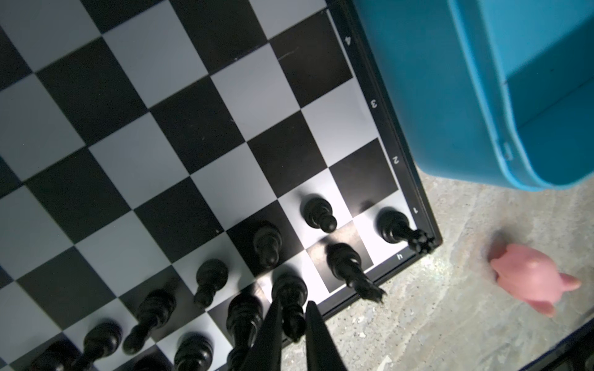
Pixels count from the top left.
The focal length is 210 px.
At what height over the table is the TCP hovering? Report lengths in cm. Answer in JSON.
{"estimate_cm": 4}
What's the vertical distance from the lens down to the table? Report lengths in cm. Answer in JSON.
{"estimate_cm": 12}
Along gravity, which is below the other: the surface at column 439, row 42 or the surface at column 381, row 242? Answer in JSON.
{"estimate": "surface at column 381, row 242"}
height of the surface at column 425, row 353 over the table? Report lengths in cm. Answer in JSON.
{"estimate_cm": 0}
